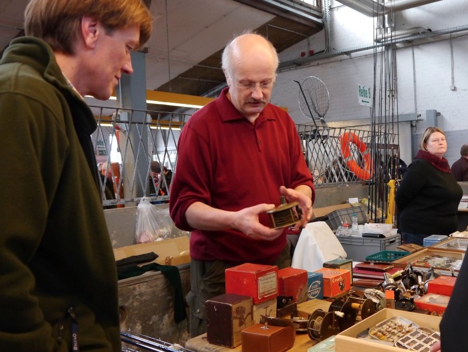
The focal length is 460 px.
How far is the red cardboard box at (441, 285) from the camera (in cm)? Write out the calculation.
Edge pixels: (427, 285), (454, 285)
True size ≈ 8.5 cm
Size in the image = 454 - 427 = 27 px
Depth = focal length · true size / size in the image = 460 · 8.5 / 27 = 144.8 cm
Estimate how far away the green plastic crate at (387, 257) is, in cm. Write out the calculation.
Edge pixels: (366, 256), (405, 256)
True size ≈ 17.8 cm
Size in the image = 405 - 366 = 39 px
Depth = focal length · true size / size in the image = 460 · 17.8 / 39 = 209.9 cm
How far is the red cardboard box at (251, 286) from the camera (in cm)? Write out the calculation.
Edge pixels: (225, 283), (278, 283)
True size ≈ 14.5 cm
Size in the image = 278 - 225 = 53 px
Depth = focal length · true size / size in the image = 460 · 14.5 / 53 = 125.8 cm
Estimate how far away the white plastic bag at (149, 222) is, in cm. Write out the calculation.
Edge pixels: (145, 196), (145, 242)
True size ≈ 33.0 cm
Size in the image = 242 - 196 = 46 px
Depth = focal length · true size / size in the image = 460 · 33.0 / 46 = 330.0 cm
